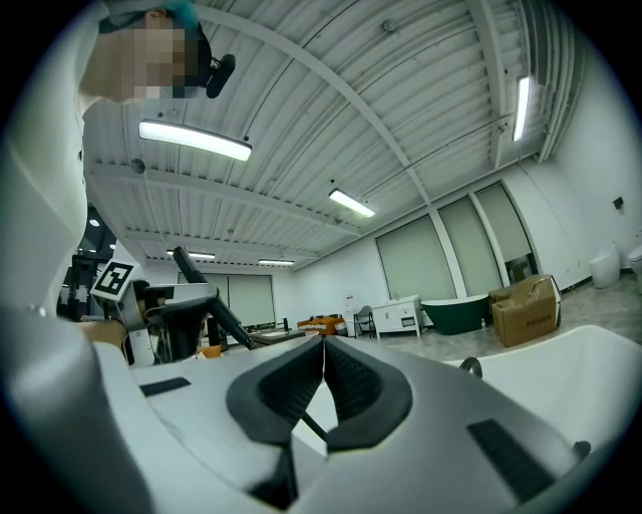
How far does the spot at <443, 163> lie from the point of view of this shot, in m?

The spot at <443, 163> sits about 2.059 m away.

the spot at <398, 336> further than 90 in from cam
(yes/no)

yes

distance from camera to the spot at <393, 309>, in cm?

The spot at <393, 309> sits about 303.4 cm away.

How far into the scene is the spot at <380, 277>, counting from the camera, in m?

3.919 m from the camera.

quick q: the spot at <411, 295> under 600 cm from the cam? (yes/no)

yes

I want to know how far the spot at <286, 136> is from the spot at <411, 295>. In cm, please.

roughly 395.3 cm

